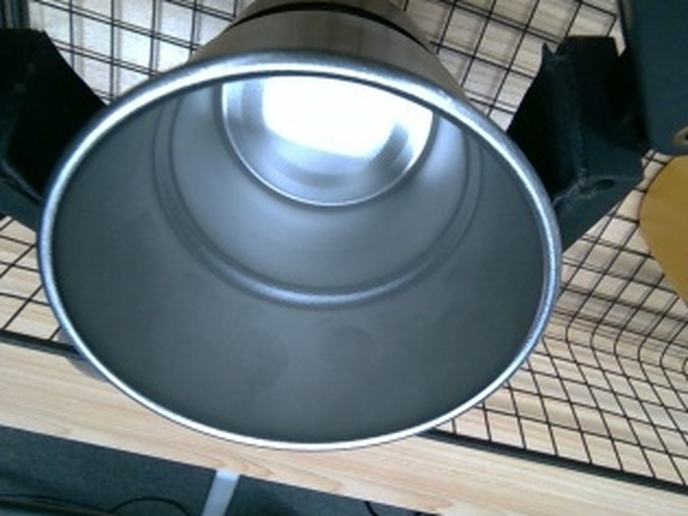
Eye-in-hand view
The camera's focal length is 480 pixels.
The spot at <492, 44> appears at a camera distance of 6.0 inches.
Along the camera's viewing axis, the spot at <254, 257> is 4.3 inches out.
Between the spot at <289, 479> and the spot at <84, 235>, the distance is 10.6 inches.
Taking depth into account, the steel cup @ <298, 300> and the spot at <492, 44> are 4.3 inches apart.
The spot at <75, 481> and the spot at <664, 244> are 68.6 inches apart.
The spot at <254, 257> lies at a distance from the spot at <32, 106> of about 2.1 inches.
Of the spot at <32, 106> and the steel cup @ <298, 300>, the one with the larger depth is the steel cup @ <298, 300>.
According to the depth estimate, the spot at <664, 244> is 6.4 inches from the camera.
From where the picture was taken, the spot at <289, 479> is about 11.9 inches away.
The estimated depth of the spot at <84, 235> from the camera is 2.9 inches.
